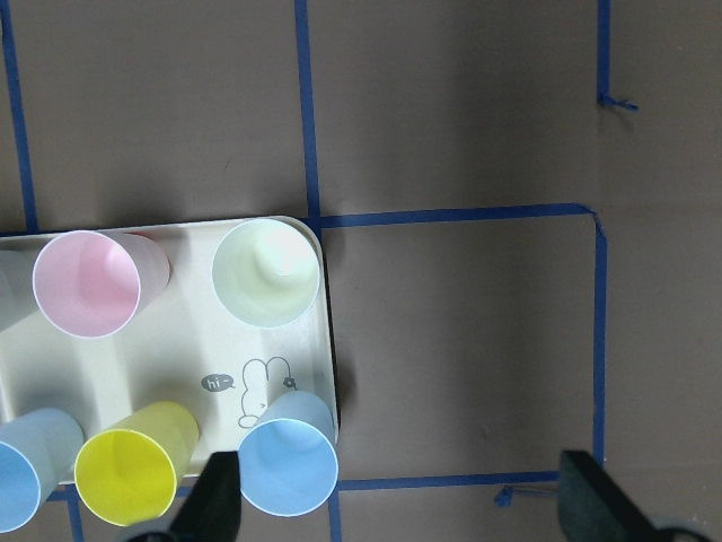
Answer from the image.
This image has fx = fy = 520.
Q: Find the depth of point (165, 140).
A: about 17.0 inches
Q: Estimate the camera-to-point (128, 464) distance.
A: about 17.1 inches
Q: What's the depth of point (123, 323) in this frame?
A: about 14.7 inches
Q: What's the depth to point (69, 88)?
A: about 16.8 inches
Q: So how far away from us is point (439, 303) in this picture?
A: about 17.7 inches
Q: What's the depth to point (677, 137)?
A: about 16.8 inches
